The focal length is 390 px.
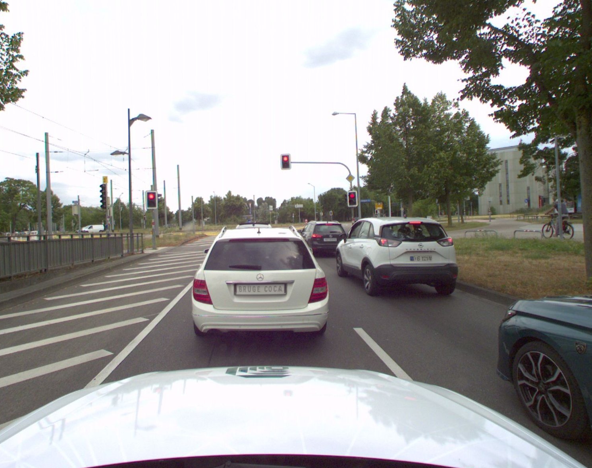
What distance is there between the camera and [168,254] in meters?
17.7

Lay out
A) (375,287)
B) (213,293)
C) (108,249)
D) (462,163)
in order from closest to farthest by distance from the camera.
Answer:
(213,293), (375,287), (108,249), (462,163)

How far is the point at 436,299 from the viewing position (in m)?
7.70

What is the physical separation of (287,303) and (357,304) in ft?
9.74

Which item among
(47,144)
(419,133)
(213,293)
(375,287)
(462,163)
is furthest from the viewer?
(462,163)

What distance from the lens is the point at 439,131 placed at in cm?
3261

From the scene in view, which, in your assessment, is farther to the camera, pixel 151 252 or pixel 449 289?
pixel 151 252

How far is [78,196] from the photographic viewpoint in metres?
32.1

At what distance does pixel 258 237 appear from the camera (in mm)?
4697

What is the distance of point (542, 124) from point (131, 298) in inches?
376

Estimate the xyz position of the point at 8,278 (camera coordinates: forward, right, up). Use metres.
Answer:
(7.79, -6.32, -0.98)

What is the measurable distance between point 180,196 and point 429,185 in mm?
31360

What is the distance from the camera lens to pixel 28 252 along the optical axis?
27.4 ft

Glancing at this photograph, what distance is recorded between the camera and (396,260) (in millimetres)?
7678

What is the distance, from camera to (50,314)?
618 centimetres

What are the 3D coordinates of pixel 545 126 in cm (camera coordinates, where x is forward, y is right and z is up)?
(907, 537, 233)

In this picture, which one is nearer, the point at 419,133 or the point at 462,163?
the point at 419,133

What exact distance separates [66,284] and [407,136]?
31.3m

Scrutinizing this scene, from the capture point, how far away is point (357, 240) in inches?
354

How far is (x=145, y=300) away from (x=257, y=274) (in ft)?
12.5

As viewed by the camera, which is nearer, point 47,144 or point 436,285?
point 436,285

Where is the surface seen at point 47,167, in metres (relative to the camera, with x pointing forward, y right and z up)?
(27.65, -19.42, 5.06)

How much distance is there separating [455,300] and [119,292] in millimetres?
6864
